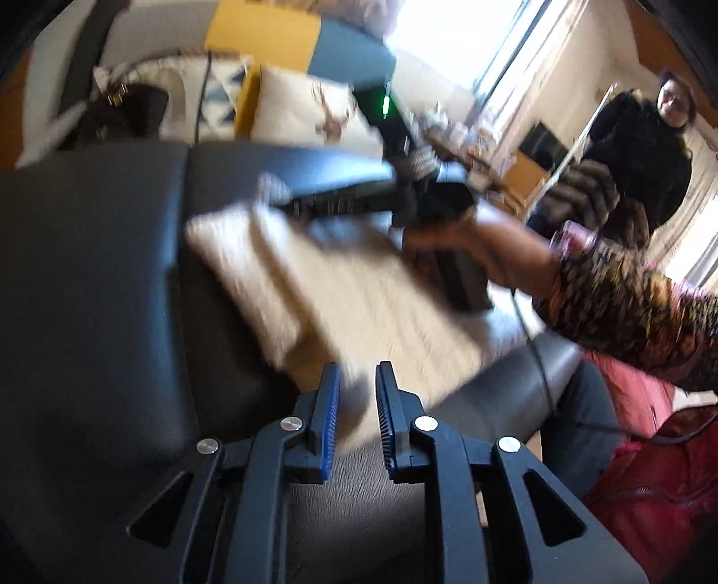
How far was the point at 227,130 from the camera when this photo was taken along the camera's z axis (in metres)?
0.646

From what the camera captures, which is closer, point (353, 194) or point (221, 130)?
point (353, 194)

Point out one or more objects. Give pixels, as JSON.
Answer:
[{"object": "black leather-look seat", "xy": [112, 292]}, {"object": "cream knit sweater", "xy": [341, 292]}, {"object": "floral sleeve", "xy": [628, 306]}]

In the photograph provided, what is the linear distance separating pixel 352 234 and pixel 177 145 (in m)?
0.320

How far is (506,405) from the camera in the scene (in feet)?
0.788

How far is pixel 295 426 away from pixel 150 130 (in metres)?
0.729

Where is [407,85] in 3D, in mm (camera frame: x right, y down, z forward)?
(302, -1217, 1208)

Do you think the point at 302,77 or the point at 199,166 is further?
the point at 302,77

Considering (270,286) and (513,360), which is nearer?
(270,286)

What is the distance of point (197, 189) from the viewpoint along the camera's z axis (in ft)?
0.855

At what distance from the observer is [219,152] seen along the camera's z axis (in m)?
0.331

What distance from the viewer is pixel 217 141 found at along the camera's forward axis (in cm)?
35.3

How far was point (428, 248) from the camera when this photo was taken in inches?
9.62

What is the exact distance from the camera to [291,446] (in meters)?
0.068

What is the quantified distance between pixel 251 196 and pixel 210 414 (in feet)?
0.801

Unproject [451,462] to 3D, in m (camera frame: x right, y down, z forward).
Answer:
(0.024, 0.041, 0.057)

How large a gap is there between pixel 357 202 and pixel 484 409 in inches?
8.63

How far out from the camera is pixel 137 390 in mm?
124
